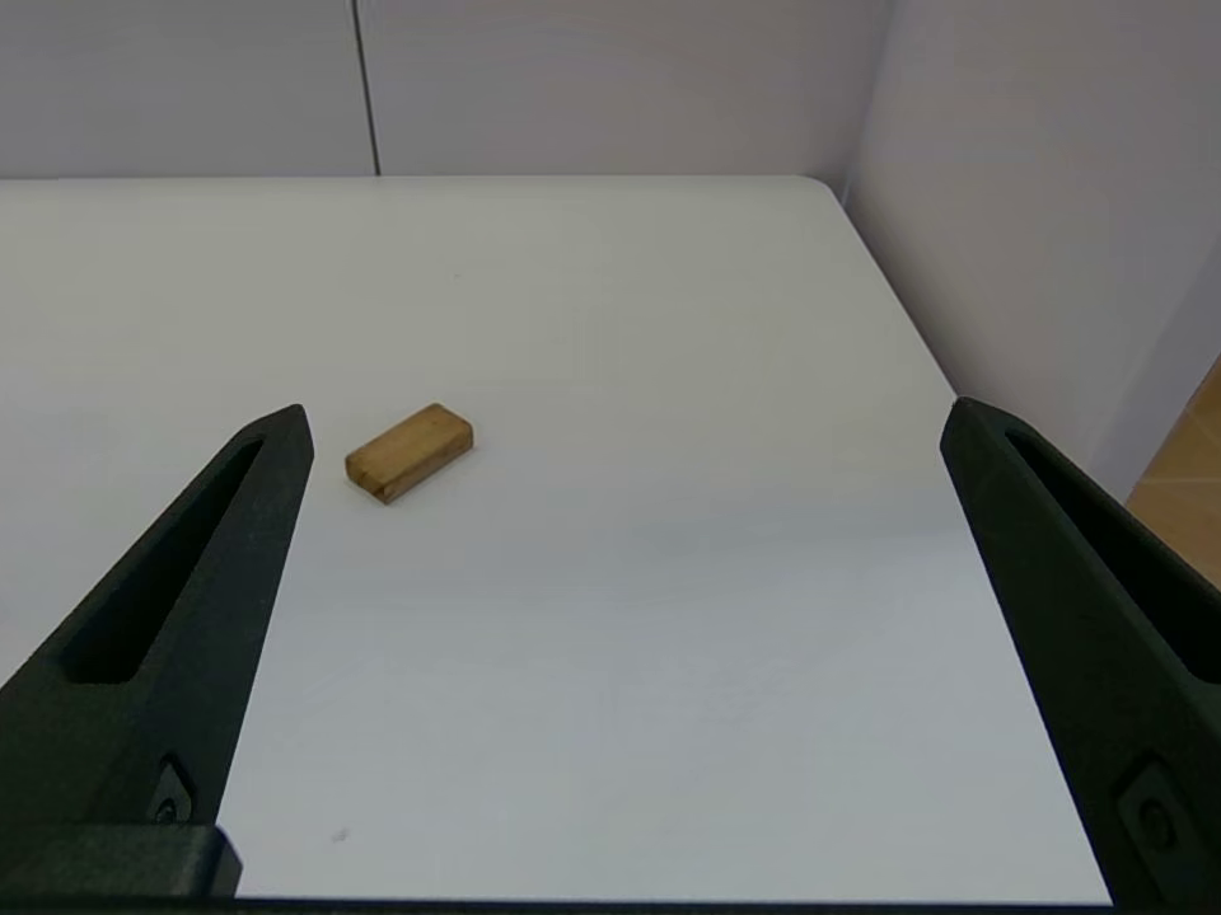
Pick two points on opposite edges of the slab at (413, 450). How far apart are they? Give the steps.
Real size ≈ 6.2 cm
Edges: (357, 486), (463, 419)
Size in the image = √((463 − 357)² + (486 − 419)²) = 125 px
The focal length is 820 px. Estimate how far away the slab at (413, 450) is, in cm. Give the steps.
Distance = focal length × real size ÷ size in the image = 820 × 6.2 ÷ 125 = 40.7 cm
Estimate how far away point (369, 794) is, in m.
0.275
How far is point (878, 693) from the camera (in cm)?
30.6
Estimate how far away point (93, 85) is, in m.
0.631
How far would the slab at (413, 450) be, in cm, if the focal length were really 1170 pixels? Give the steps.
Distance = focal length × real size ÷ size in the image = 1170 × 6.2 ÷ 125 = 58.0 cm
